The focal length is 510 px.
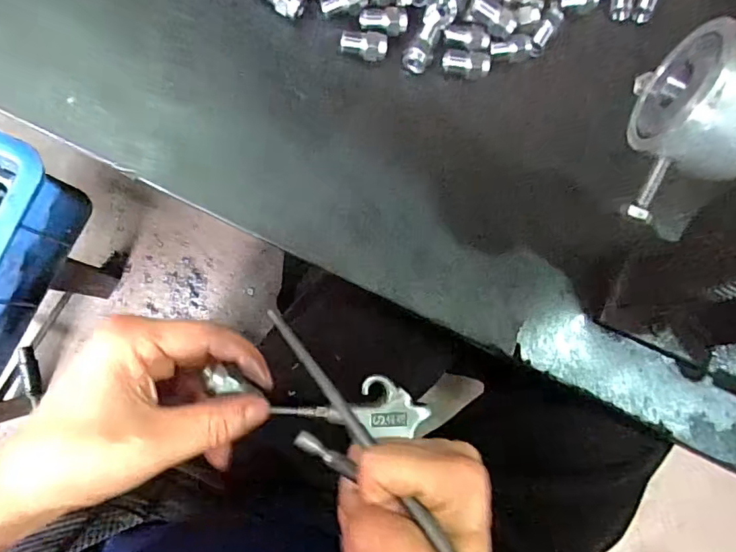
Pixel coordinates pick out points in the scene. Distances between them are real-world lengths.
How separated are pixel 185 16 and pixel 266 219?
13.7 cm

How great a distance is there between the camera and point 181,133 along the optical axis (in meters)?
0.309

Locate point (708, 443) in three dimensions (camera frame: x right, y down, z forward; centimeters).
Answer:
(23.2, 11.4, 35.6)

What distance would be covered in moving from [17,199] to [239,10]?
8.18 inches

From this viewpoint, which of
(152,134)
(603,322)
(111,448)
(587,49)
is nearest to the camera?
(111,448)

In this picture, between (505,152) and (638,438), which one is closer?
(505,152)

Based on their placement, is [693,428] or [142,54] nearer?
[142,54]

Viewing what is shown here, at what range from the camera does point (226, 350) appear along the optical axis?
23.9cm

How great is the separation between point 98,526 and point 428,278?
274 mm

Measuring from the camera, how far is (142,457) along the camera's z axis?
20.3cm

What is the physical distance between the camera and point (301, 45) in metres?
0.324

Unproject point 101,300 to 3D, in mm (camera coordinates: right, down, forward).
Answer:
(-443, 40, 824)

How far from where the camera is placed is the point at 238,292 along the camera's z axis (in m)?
0.873

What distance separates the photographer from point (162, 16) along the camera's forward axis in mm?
310

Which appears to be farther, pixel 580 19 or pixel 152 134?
pixel 580 19

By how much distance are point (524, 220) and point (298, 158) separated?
15.2 cm

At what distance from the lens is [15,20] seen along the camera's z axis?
0.985 ft

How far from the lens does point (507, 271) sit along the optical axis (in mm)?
331

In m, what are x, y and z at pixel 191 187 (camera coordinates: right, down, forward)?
(-0.109, -0.054, 0.308)

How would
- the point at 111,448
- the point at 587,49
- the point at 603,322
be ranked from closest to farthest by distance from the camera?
the point at 111,448 → the point at 603,322 → the point at 587,49

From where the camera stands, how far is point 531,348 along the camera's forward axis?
331mm

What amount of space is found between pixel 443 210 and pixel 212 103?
162 mm

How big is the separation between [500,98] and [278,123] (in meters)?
0.149
